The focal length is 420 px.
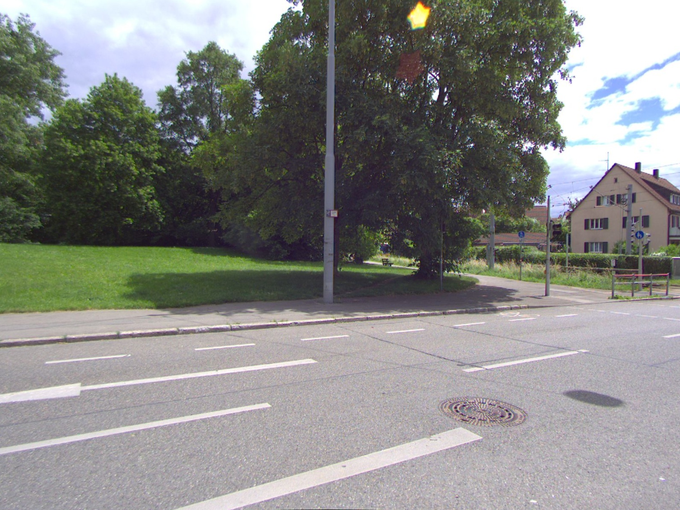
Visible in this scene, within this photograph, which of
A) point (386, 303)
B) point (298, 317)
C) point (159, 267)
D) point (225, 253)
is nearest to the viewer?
point (298, 317)

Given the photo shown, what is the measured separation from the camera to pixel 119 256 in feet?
84.4

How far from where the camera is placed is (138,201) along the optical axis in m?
34.5

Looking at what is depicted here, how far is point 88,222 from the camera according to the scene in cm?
3326

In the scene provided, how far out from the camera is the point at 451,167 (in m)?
13.9

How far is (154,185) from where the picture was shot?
3696 centimetres

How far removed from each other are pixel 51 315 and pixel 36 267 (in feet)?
32.8

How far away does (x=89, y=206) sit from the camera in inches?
1289

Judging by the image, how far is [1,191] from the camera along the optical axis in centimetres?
3911

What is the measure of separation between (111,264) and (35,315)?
11.7 metres

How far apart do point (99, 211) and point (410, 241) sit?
2736 centimetres

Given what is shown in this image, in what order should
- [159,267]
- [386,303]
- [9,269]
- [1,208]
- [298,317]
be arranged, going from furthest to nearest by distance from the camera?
[1,208] > [159,267] > [9,269] > [386,303] > [298,317]

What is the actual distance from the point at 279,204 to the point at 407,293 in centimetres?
610

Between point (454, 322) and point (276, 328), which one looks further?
point (454, 322)

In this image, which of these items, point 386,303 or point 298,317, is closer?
point 298,317

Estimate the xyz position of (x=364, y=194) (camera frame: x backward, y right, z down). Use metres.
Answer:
(-13.97, 0.81, -1.93)

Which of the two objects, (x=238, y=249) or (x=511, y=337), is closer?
(x=511, y=337)

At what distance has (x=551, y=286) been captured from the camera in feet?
65.8

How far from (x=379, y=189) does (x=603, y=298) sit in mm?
9636

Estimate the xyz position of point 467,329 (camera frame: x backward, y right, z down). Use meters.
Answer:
(-8.88, 2.68, 1.51)

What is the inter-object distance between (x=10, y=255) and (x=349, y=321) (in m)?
20.4

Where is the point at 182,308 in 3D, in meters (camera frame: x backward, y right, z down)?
(-10.63, -4.03, 1.31)

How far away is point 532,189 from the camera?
18.9 metres
